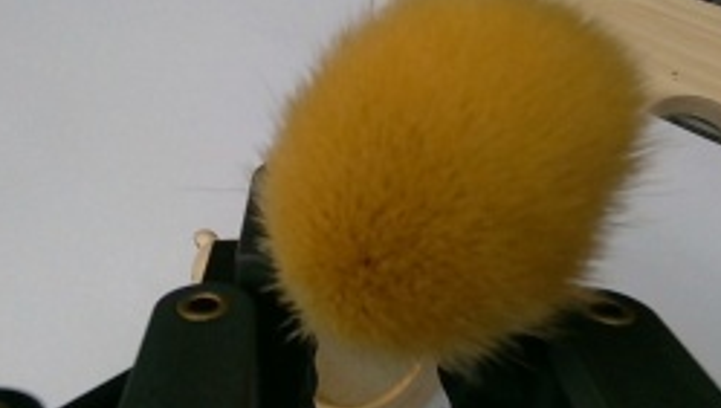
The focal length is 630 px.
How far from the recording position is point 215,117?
353mm

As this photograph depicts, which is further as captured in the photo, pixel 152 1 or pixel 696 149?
pixel 152 1

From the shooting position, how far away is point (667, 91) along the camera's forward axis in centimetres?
34.4

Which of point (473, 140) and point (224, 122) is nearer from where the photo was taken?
point (473, 140)

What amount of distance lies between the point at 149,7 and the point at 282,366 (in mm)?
378

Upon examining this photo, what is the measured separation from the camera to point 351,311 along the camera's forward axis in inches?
2.50

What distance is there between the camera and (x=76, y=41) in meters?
0.399

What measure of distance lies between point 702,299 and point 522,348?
0.234m

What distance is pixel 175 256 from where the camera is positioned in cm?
32.0

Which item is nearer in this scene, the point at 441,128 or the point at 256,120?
the point at 441,128

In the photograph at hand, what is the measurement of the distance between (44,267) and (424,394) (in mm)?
214

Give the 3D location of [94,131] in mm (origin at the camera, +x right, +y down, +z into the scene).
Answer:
(-160, -43, 364)

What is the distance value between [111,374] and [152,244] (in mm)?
67

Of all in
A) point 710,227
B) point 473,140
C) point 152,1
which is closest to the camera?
point 473,140

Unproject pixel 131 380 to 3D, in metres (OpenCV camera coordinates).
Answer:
(-0.023, 0.017, 0.062)

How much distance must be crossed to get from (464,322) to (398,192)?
0.046ft

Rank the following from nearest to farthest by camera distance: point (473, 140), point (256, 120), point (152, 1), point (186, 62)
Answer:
point (473, 140) → point (256, 120) → point (186, 62) → point (152, 1)

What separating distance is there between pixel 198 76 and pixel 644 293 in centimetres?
26.1

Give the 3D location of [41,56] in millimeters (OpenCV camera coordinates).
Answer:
(-214, -99, 399)

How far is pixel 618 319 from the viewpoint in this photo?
0.078m

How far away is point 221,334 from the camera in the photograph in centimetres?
7.0

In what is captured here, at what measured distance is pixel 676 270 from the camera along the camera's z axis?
0.283m

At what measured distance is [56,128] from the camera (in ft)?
1.213
